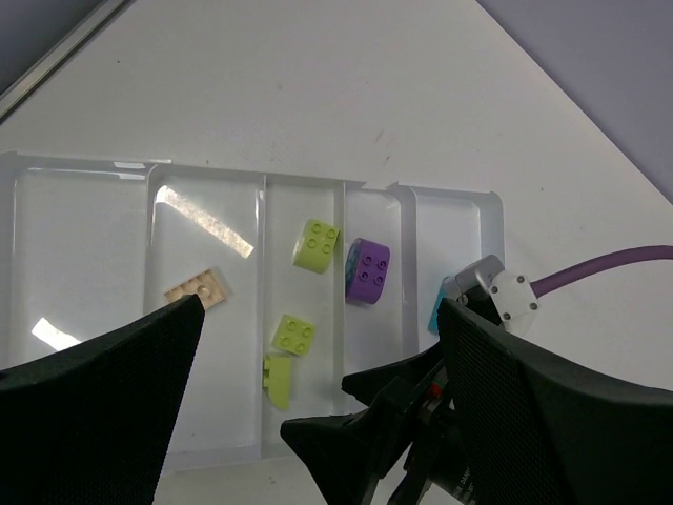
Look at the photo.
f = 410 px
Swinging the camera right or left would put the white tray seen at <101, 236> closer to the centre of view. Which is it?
left

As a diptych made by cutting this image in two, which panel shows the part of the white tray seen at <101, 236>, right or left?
left

